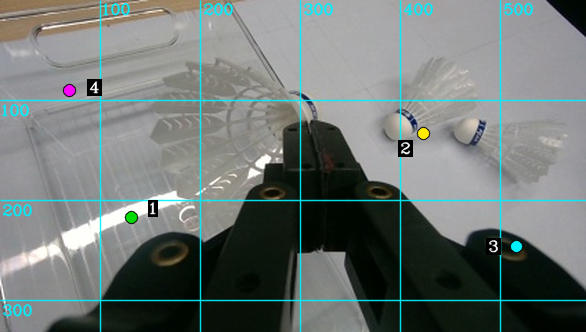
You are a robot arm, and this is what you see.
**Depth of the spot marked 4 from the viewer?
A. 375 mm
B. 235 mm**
B

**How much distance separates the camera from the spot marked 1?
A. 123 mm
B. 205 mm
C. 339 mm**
B

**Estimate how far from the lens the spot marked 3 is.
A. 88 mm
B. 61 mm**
B

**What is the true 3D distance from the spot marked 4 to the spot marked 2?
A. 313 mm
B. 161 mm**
A

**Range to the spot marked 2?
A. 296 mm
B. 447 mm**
A

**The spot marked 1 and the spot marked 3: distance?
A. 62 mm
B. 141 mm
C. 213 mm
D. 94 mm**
C

